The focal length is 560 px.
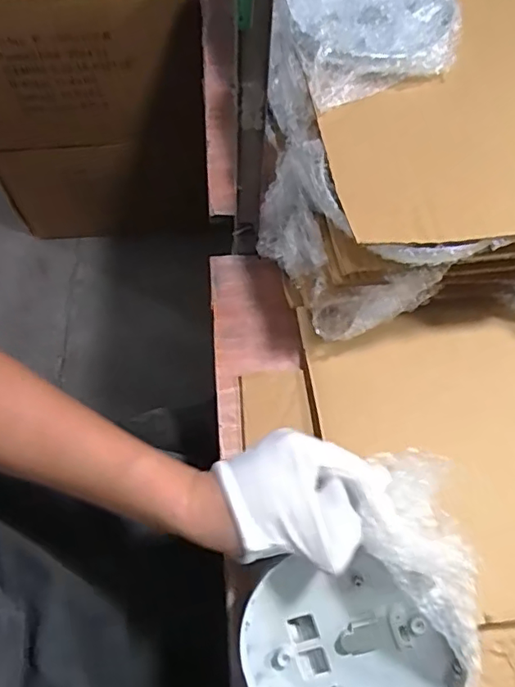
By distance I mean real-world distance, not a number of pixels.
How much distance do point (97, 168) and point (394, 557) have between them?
95.0 cm

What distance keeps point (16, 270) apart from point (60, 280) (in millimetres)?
110

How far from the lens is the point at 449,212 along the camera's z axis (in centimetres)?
50.6

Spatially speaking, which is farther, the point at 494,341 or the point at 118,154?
the point at 118,154

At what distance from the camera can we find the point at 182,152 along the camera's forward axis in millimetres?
1035

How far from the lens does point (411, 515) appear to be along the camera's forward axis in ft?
1.164

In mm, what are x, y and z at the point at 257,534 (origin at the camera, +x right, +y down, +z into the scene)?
(0, 112, 334)

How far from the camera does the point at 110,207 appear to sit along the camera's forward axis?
3.804 feet

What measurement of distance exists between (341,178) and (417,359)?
16.1 cm

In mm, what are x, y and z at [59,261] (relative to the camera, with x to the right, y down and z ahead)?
(-445, -185, 1233)

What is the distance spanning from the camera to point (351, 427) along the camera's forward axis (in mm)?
456

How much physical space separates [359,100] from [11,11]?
23.03 inches

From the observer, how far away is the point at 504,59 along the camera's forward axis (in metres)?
0.445

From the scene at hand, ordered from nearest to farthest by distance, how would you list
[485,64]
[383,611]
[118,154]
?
[383,611]
[485,64]
[118,154]

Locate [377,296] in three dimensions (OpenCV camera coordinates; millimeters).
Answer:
(91, -37, 426)

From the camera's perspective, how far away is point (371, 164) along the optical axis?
45.6 cm

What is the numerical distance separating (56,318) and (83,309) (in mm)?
77

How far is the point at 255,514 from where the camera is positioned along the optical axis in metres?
0.339

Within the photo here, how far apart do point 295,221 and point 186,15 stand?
476mm

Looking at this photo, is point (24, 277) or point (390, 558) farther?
point (24, 277)

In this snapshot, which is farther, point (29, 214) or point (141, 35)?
point (29, 214)

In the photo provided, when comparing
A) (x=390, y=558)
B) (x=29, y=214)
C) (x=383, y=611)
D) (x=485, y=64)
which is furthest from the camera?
(x=29, y=214)

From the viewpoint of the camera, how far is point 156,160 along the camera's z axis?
1047mm
